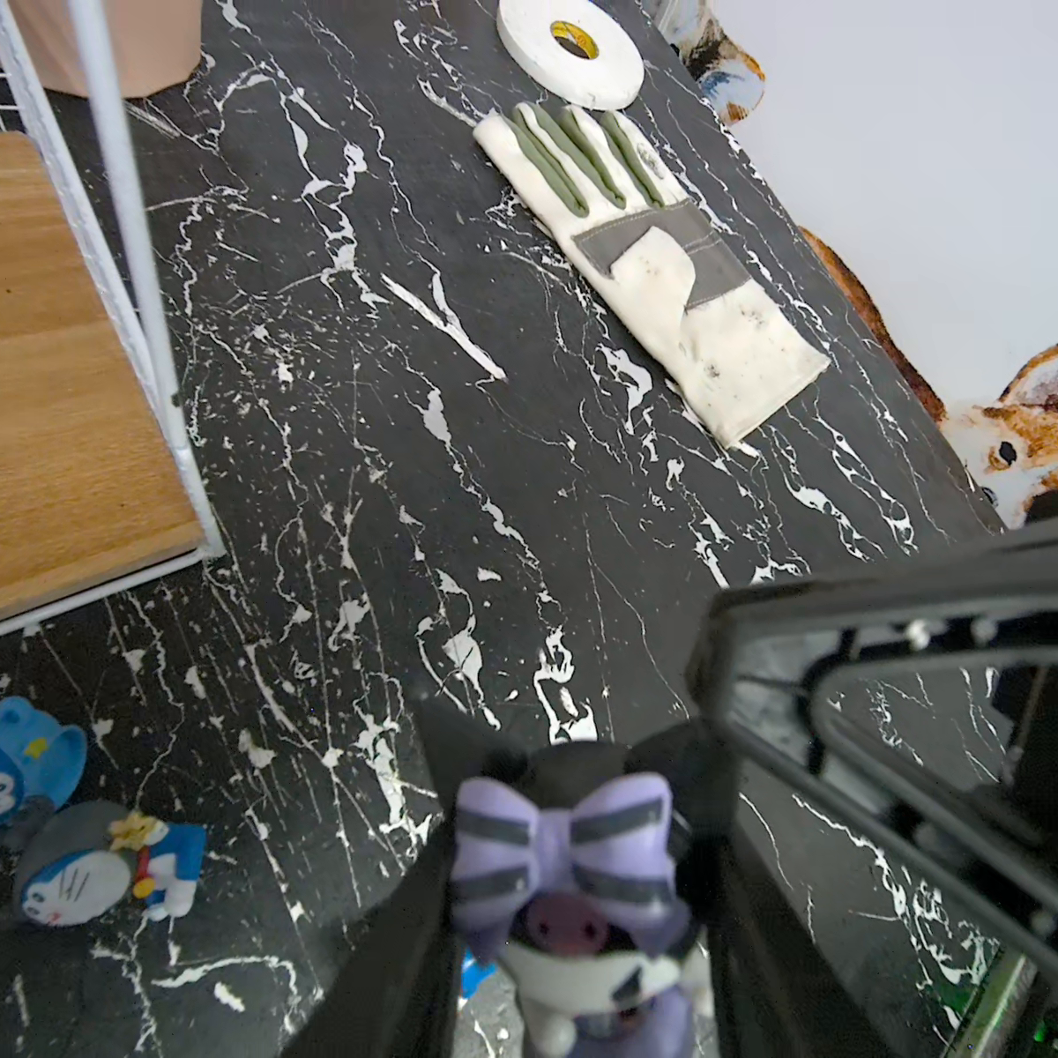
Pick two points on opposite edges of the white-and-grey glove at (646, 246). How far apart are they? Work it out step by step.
Physical size ~ 25.8 cm
Opposite edges: (530, 104), (778, 407)
Apparent size = sqrt((778 - 530)**2 + (407 - 104)**2) = 392 px
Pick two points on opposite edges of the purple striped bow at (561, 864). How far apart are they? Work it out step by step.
Physical size ~ 2.7 cm
Opposite edges: (452, 868), (673, 861)
Apparent size = sqrt((673 - 452)**2 + (868 - 861)**2) = 221 px
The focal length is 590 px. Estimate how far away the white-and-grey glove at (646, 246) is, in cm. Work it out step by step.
Distance = focal length * physical size / apparent size = 590 * 25.8 / 392 = 38.8 cm
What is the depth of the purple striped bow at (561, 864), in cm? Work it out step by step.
Distance = focal length * physical size / apparent size = 590 * 2.7 / 221 = 7.2 cm
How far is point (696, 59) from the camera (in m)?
0.590
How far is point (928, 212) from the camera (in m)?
0.481
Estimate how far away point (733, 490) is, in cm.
35.8
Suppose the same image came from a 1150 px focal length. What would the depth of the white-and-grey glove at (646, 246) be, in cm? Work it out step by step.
Distance = focal length * physical size / apparent size = 1150 * 25.8 / 392 = 75.7 cm
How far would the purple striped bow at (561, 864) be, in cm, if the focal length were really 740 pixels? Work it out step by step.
Distance = focal length * physical size / apparent size = 740 * 2.7 / 221 = 9.0 cm
